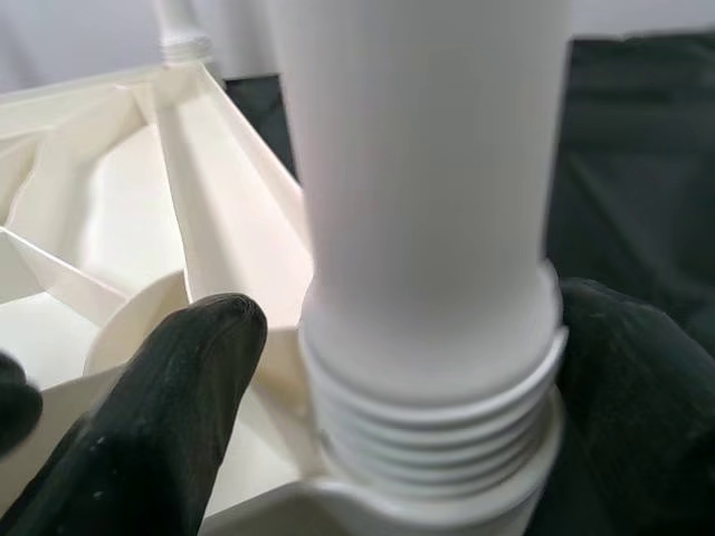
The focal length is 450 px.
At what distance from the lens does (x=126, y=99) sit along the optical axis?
29.6 centimetres

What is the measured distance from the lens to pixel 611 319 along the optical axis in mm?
71

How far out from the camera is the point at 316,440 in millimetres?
95

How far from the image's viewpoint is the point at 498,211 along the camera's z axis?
6.1 centimetres

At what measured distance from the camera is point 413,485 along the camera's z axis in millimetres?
73

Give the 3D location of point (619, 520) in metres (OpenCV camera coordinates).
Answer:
(0.037, 0.037, 0.064)

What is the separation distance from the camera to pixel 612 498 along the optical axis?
6.5 cm

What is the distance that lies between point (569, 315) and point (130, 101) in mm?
311

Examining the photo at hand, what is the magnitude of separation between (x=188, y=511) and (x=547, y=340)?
58 mm

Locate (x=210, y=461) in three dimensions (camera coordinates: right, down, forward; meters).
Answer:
(-0.022, 0.029, 0.067)

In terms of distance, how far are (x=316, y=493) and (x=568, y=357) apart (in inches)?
1.99

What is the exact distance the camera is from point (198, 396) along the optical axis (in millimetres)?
65

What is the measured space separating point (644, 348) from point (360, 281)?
0.04m

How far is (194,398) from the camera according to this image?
64 mm

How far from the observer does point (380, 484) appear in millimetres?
75

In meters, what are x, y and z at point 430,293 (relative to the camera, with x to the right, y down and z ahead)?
(0.010, 0.004, 0.063)

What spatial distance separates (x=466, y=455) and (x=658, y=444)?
26mm
